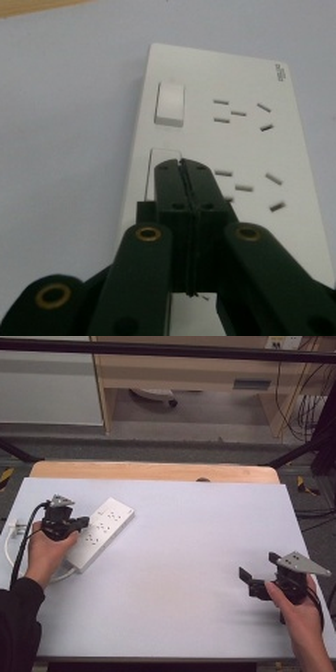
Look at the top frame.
Q: Determine whether the surface at (x=311, y=265) is positioned farther from the camera than the power strip near (x=244, y=140).
A: No
Q: How far does the surface at (x=311, y=265) sit from the power strip near (x=244, y=140)?
A: 6.2 cm
Q: What's the camera depth reading for the surface at (x=55, y=69)?
A: 19.2 cm
Q: From where this photo was taken, how far away is the surface at (x=12, y=59)?
A: 19.1 cm
Q: For this image, is the surface at (x=275, y=73) less than 8 cm away from the camera?
A: No
Q: Where along the depth axis is the surface at (x=70, y=140), counting from the camera?
A: 16.5 cm
